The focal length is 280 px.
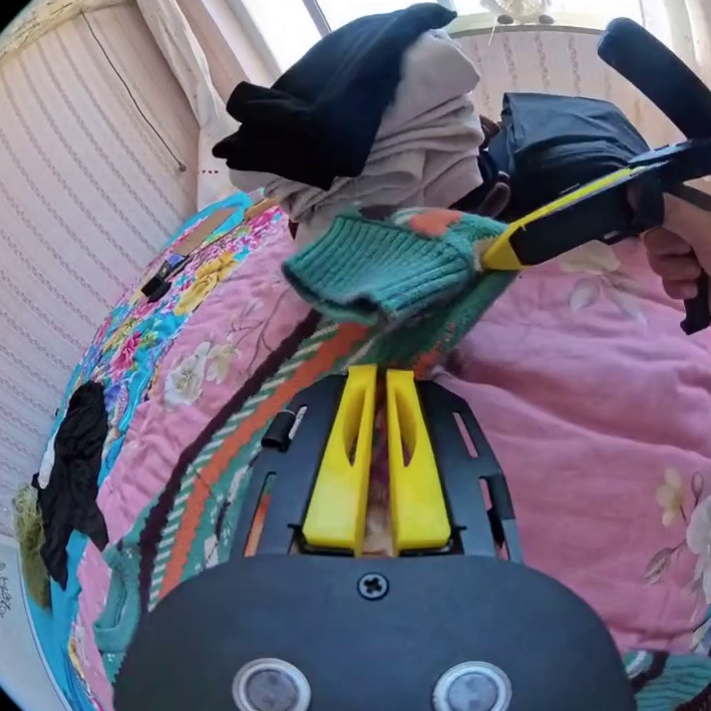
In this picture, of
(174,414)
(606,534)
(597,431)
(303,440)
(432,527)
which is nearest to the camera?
(432,527)

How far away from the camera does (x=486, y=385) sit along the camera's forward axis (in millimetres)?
212

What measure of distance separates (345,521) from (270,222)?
79.2 centimetres

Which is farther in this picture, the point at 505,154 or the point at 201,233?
the point at 201,233

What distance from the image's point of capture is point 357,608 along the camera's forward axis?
0.131 feet

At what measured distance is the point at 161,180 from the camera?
4.015 feet

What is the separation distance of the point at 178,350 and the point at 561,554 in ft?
2.007

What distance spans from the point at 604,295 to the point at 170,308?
87.9 cm

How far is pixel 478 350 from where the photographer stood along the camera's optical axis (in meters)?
0.232

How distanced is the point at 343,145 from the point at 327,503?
250mm

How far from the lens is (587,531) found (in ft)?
0.397

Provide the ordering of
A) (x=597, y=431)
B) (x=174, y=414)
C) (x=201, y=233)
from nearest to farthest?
(x=597, y=431)
(x=174, y=414)
(x=201, y=233)

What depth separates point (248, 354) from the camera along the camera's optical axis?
1.212 feet

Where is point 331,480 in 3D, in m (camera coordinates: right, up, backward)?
(-0.007, -0.034, -0.073)

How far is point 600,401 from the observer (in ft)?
0.527

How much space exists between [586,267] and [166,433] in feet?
1.910

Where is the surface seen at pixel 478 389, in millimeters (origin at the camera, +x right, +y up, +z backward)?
(100, -28, -214)

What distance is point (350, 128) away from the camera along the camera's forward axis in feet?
0.616

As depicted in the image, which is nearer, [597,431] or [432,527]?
[432,527]

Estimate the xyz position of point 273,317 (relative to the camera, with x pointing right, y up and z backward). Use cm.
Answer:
(-11.8, 5.4, -39.5)

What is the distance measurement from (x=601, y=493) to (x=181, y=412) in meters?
0.489

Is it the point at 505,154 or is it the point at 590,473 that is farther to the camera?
the point at 505,154

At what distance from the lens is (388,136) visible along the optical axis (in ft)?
0.715
